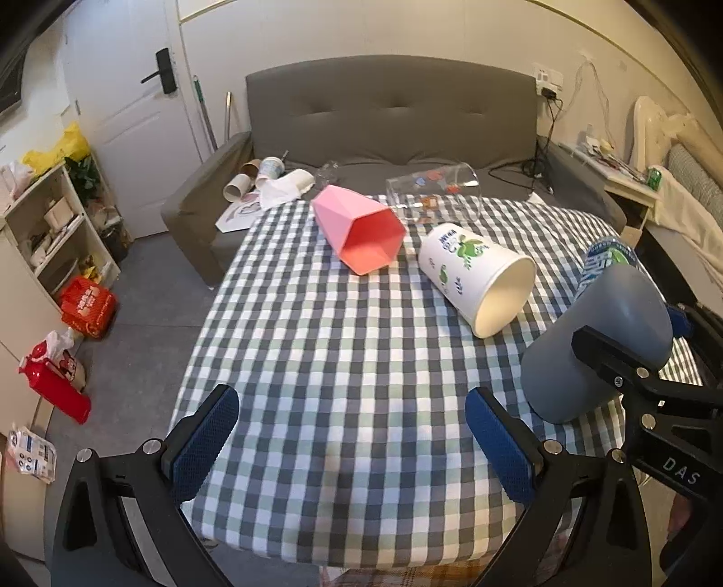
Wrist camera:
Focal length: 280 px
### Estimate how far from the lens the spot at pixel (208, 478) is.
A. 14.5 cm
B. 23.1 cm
A

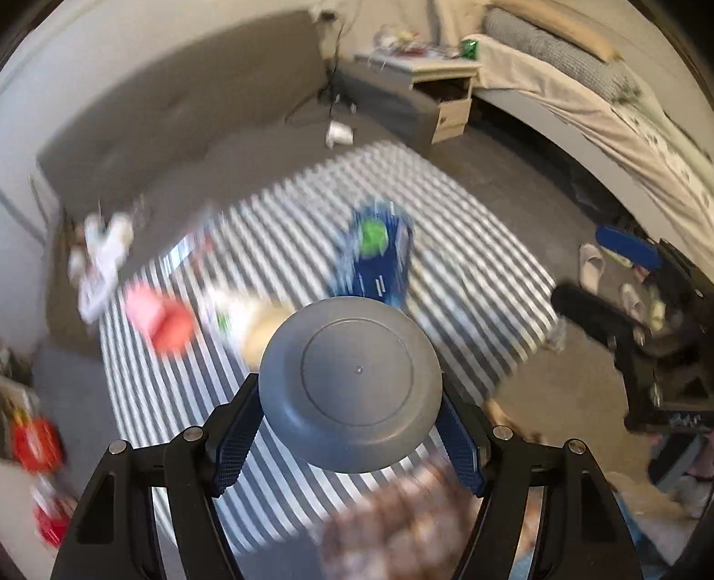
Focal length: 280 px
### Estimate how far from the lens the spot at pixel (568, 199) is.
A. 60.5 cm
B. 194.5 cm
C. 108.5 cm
C

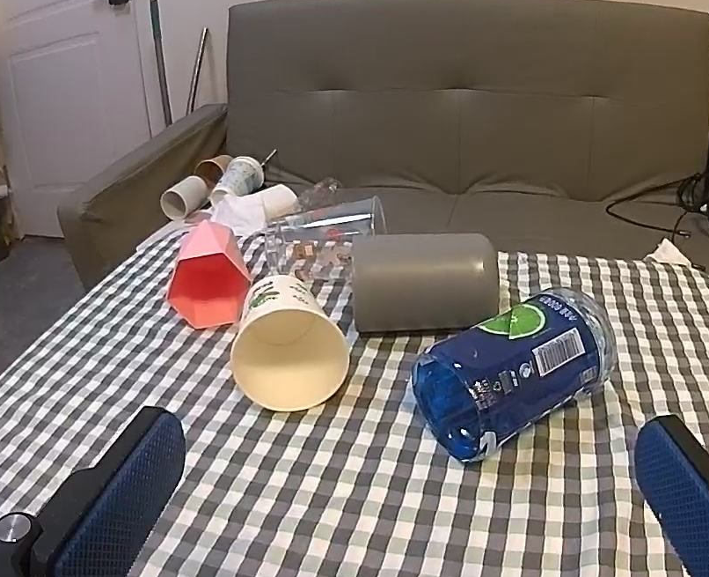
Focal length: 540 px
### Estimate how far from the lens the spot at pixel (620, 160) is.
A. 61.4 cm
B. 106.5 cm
B

